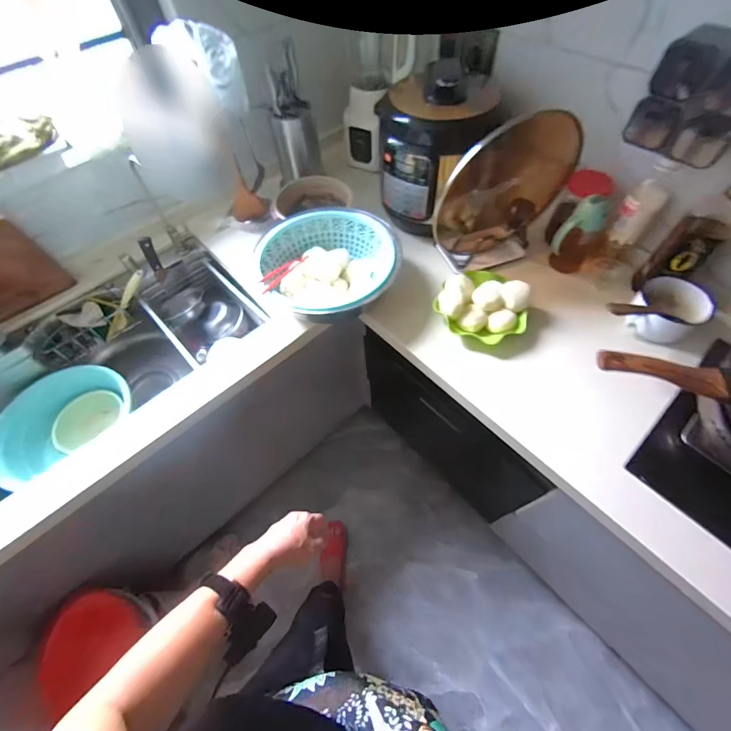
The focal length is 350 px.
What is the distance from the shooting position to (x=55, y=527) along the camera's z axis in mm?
714

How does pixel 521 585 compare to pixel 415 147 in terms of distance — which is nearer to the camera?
pixel 415 147

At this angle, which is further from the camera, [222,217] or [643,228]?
[222,217]

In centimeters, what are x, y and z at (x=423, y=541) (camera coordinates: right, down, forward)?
(22.1, 67.1, 134.8)

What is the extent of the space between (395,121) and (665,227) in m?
0.682

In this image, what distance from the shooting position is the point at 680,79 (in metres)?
0.611

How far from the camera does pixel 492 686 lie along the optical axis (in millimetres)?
1135

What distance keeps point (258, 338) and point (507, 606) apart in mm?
1215

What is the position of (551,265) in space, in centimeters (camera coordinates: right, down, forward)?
(48.8, -26.1, 92.7)

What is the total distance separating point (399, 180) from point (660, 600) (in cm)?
137.6

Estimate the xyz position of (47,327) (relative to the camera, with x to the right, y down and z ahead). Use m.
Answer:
(-0.834, -0.100, 0.927)

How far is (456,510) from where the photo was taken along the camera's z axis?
136.2 cm

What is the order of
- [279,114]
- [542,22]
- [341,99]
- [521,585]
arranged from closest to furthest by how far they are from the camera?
[542,22], [279,114], [341,99], [521,585]

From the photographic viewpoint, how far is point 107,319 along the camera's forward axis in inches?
38.88

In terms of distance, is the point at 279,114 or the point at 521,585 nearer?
the point at 279,114

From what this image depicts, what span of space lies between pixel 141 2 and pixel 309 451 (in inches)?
53.32

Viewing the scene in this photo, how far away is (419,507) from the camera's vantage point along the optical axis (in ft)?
4.589

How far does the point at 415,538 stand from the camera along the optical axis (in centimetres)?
135.4

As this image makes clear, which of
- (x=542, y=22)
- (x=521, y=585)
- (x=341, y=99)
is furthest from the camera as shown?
(x=521, y=585)

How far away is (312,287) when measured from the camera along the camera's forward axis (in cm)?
83.7

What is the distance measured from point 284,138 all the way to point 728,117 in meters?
0.968

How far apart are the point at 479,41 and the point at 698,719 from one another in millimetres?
1931

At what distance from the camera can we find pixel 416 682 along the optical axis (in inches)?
45.11
